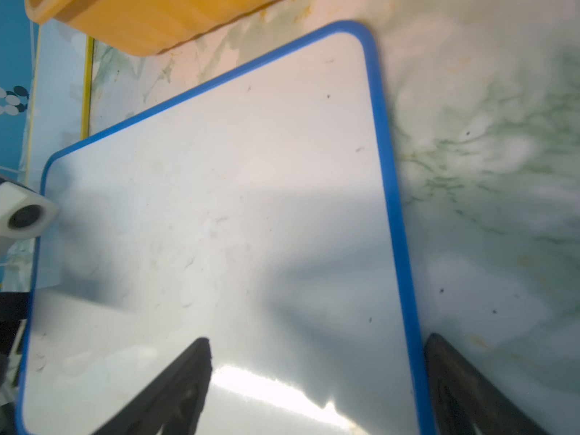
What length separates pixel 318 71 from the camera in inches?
5.04

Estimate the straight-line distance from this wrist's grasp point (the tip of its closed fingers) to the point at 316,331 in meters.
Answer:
0.024

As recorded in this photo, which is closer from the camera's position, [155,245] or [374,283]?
[374,283]

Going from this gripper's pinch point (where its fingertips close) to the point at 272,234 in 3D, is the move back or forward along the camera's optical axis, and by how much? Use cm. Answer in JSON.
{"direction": "forward", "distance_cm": 3.8}

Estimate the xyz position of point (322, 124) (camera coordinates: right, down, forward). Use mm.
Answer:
(17, -45, 124)

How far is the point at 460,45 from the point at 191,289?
0.183 meters

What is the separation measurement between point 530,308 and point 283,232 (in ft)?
0.336

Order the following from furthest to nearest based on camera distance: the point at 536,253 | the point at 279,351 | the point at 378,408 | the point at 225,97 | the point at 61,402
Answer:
1. the point at 61,402
2. the point at 225,97
3. the point at 279,351
4. the point at 378,408
5. the point at 536,253

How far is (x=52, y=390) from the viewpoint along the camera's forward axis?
233 millimetres

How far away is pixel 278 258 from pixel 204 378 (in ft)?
0.192

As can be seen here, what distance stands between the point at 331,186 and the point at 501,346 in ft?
0.285

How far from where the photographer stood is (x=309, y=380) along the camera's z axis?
0.389 ft

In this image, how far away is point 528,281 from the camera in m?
0.080

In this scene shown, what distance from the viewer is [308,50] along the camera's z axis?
0.436 feet

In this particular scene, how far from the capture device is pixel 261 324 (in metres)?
0.135

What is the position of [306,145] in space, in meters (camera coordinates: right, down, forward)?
(0.010, -0.036, 0.128)

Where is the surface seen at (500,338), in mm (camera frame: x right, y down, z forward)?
(75, 40, 82)

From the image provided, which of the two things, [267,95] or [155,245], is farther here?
[155,245]

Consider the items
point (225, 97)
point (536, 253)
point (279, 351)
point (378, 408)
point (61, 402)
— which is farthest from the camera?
point (61, 402)

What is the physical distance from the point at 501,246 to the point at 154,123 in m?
0.229

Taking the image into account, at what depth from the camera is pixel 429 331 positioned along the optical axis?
0.307 ft

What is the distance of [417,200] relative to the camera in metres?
0.100

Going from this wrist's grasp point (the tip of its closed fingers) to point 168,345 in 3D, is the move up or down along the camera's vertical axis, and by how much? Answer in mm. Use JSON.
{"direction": "down", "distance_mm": 28}

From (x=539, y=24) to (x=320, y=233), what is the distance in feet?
0.372

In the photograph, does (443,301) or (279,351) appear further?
(279,351)

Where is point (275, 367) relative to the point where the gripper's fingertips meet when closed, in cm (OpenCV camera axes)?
(-1.4, 2.4, 3.4)

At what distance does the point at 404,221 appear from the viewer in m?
0.101
